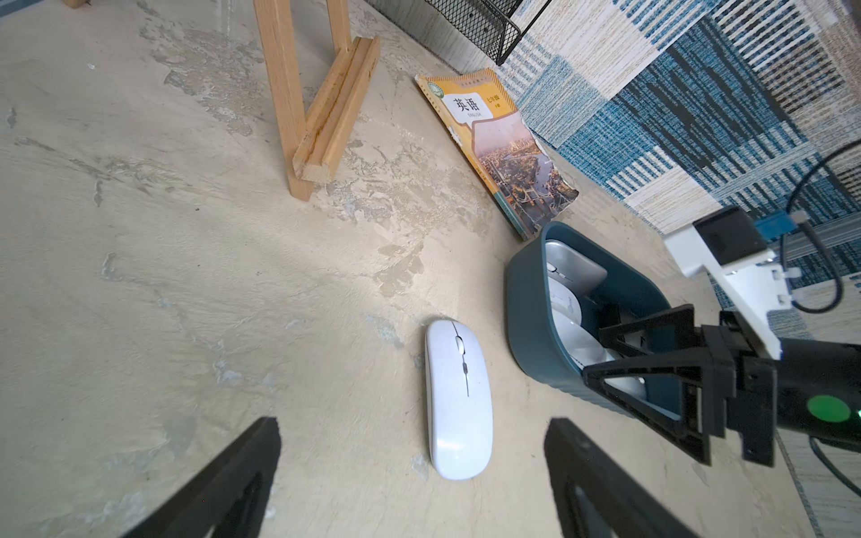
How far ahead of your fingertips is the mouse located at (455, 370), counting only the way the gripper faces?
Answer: 10.9 cm
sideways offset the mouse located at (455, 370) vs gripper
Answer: Right: 3.0 cm
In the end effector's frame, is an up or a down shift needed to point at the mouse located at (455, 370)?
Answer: Down
